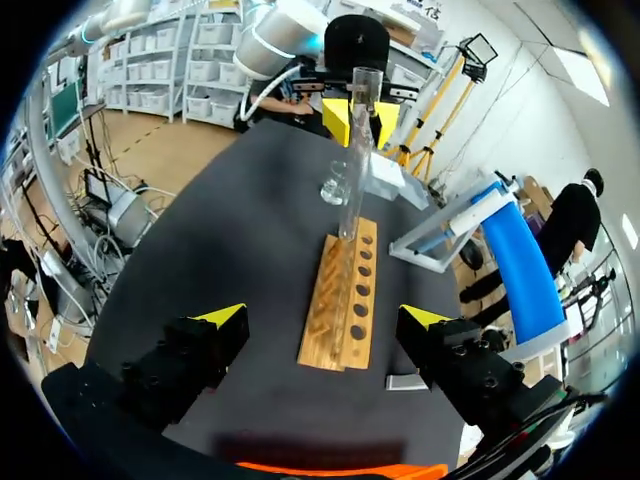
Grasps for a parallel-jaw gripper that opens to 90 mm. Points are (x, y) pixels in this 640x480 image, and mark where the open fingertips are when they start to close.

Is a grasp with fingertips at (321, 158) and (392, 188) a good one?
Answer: Yes

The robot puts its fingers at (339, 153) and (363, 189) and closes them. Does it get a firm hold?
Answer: No

